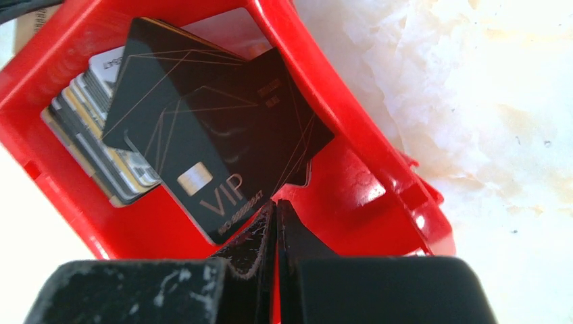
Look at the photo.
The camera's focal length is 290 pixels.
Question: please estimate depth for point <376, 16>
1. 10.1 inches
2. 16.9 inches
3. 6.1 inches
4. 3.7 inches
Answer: 3.

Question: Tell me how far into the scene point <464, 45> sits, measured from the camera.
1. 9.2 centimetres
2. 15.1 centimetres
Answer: 2.

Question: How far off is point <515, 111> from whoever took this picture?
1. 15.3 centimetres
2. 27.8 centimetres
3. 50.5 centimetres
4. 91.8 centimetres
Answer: 1.

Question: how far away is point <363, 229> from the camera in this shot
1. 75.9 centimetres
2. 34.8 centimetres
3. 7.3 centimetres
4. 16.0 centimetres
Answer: 4.

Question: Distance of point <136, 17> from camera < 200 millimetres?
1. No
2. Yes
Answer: 2.

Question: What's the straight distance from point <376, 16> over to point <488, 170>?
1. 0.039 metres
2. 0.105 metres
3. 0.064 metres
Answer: 2.

